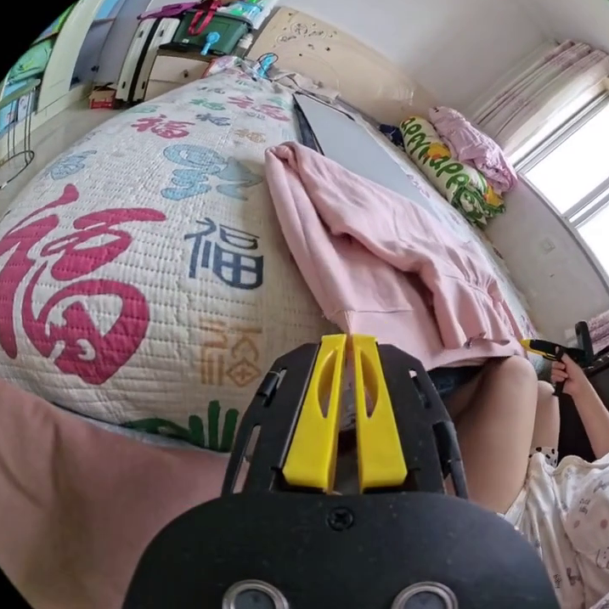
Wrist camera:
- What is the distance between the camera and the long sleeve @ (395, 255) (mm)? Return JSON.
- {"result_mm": 445}
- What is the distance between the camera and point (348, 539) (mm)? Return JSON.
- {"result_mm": 36}
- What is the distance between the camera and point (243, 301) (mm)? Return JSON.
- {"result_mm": 329}
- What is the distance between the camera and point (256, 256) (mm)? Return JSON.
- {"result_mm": 380}
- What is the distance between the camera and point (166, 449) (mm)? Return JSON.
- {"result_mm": 260}
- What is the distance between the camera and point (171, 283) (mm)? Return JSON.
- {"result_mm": 289}
